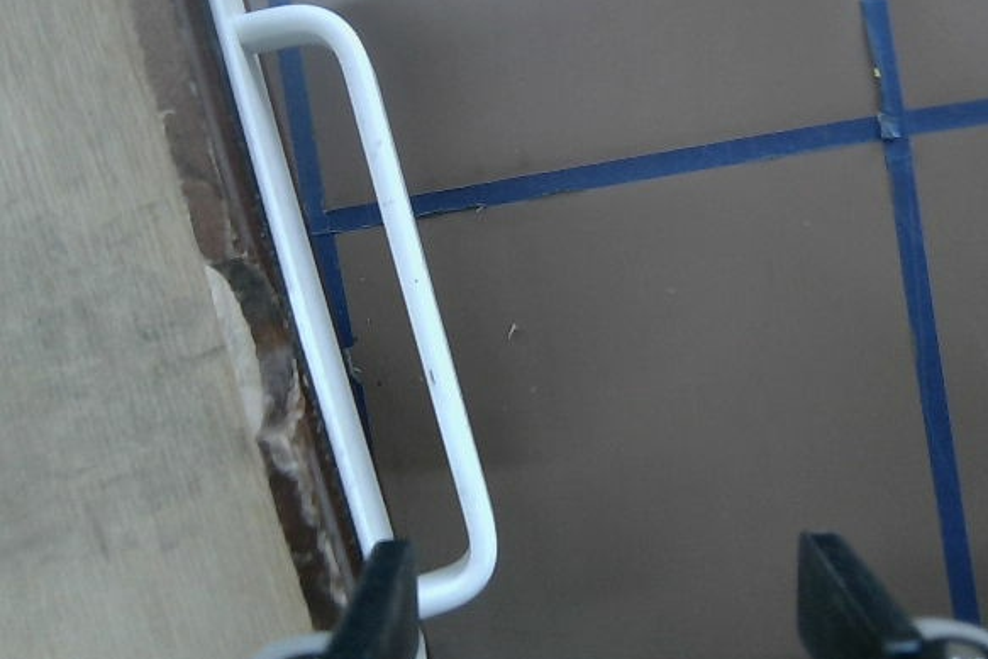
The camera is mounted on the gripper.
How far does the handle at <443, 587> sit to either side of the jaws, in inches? 1.6 left
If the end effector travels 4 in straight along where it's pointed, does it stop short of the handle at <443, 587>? No
